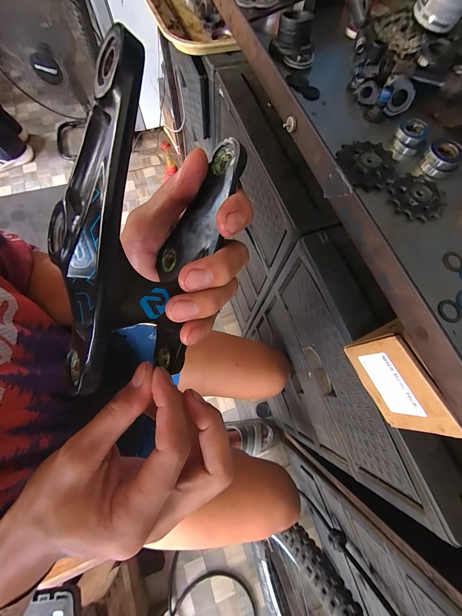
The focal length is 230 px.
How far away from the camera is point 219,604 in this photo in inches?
29.97

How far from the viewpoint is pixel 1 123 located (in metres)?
1.15

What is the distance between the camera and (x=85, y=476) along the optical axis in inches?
5.31

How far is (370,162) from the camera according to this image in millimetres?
202

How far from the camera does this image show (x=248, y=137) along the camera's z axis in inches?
15.09

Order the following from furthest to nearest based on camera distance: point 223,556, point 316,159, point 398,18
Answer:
point 223,556, point 398,18, point 316,159

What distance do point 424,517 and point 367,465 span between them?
3.37 inches

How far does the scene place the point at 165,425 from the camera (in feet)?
0.45

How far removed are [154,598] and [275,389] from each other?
0.86 metres

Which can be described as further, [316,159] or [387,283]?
[316,159]

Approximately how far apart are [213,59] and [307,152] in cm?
40.6

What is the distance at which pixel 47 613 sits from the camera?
413mm

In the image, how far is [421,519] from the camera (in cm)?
25.3

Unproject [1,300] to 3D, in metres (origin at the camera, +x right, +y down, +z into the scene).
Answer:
(-0.222, -0.008, 0.227)

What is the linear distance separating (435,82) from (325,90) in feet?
0.32

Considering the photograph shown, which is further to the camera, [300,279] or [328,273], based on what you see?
[300,279]

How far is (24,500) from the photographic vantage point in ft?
0.46

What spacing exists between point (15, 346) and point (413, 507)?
45.3 centimetres

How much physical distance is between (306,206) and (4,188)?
1658 millimetres

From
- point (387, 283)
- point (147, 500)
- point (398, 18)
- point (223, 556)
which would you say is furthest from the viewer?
point (223, 556)

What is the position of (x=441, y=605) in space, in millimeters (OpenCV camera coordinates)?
(240, 340, 268)

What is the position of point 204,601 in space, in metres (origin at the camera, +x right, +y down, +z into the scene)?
(-0.087, 0.953, 0.763)

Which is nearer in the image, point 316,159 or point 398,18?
point 316,159
